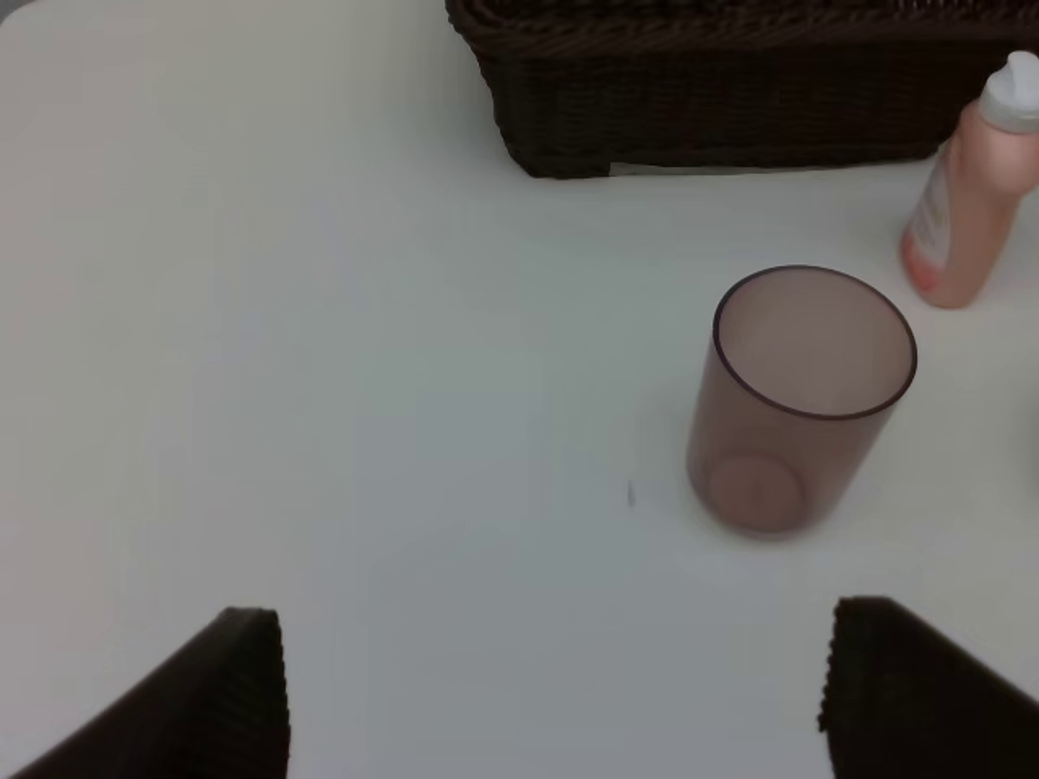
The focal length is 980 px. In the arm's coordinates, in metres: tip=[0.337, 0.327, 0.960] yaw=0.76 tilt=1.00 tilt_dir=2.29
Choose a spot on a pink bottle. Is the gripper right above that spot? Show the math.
Pink bottle: at (970, 195)
Going straight down, the gripper lands: below the image
Offset right in the image ~ 0.202 m
Offset up in the image ~ 0.268 m
Image right, in the arm's axes = (cos(yaw), sin(yaw)) = (cos(0.76), sin(0.76)) = (0.725, 0.689)
Image up, in the arm's axes = (-sin(yaw), cos(yaw)) = (-0.689, 0.725)
Move = offset right * image right + offset up * image up = 0.202 * (0.725, 0.689) + 0.268 * (-0.689, 0.725) = (-0.038, 0.333) m
Target = tip + move = (0.337, 0.327) + (-0.038, 0.333) = (0.299, 0.660) m
Distance to move = sqrt((-0.038)**2 + 0.333**2) = 0.335 m
Lined up (within 0.02 m)? 0.335 >= 0.02, so no
